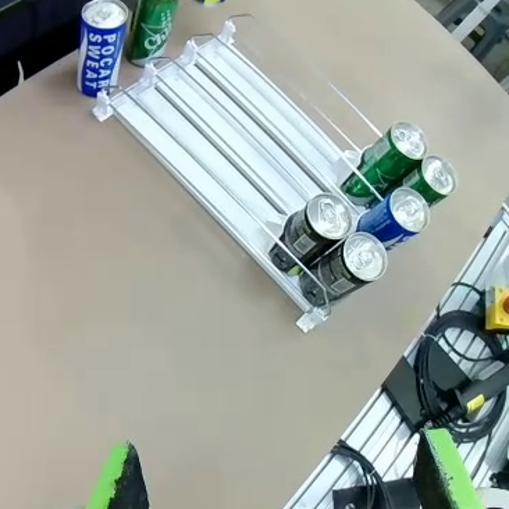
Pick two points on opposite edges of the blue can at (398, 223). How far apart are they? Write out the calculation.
Actual size ≈ 4.9 cm
Edge pixels: (381, 200), (408, 238)
Apparent size = √((408 − 381)² + (238 − 200)²) = 47 px
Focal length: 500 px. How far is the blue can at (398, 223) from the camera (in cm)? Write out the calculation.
Depth = focal length × actual size / apparent size = 500 × 4.9 / 47 = 52.1 cm
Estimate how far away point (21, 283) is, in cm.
51.1
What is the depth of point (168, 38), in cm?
63.8
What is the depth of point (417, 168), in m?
0.541
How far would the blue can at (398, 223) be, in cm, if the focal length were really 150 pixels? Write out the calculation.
Depth = focal length × actual size / apparent size = 150 × 4.9 / 47 = 15.6 cm
